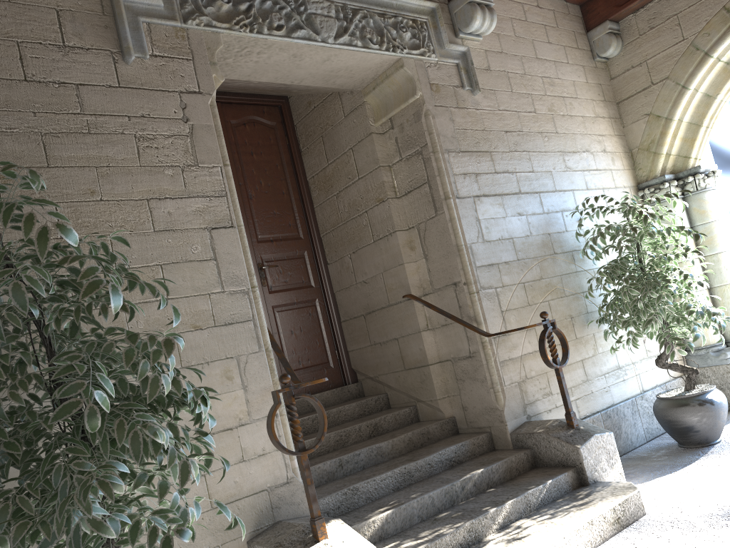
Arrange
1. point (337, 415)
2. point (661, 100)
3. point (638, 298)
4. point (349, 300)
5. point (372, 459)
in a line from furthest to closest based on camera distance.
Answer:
point (661, 100), point (349, 300), point (337, 415), point (638, 298), point (372, 459)

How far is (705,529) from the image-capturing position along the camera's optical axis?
2.49 m

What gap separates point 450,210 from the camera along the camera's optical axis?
3.52m

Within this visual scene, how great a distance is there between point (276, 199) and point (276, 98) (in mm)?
737

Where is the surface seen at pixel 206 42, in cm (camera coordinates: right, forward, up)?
(-70, 280, 115)

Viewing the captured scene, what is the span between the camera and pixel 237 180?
4103mm

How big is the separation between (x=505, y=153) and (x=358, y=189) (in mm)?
927

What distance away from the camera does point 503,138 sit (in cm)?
390

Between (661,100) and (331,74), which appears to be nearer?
(331,74)

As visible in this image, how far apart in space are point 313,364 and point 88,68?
2.28 metres

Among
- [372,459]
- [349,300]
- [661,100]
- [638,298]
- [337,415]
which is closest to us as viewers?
[372,459]

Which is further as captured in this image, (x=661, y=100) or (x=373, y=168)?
(x=661, y=100)

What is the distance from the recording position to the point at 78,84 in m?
2.42

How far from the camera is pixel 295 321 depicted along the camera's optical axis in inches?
164

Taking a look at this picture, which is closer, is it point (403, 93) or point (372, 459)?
point (372, 459)

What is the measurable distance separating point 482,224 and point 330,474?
1627mm

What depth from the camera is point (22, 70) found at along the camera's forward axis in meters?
2.31

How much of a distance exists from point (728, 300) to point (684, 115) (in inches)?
53.1

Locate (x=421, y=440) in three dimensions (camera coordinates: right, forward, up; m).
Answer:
(0.32, 3.52, -0.76)

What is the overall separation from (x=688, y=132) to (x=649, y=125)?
267mm

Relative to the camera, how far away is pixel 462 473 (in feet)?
10.1

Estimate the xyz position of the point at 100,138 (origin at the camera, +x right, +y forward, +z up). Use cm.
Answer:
(-102, 243, 64)

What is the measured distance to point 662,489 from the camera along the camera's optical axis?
3.09 meters
